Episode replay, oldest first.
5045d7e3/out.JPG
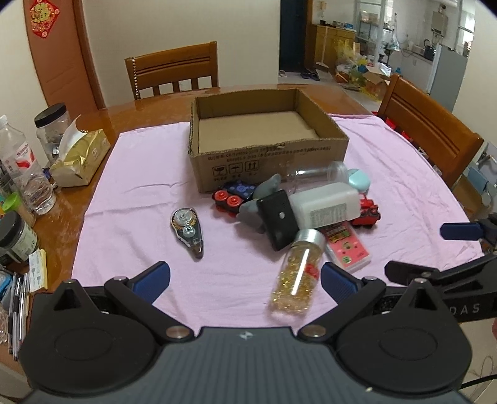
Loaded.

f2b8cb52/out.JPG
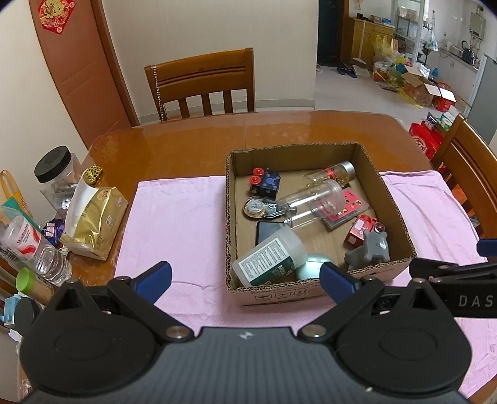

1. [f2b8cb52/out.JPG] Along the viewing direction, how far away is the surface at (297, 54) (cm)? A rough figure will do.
166
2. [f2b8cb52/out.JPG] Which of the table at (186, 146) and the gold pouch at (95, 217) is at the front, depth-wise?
gold pouch
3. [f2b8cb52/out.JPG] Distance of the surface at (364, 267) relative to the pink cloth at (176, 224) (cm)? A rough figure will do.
31
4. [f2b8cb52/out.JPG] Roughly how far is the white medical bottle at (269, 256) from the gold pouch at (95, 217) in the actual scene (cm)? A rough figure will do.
31
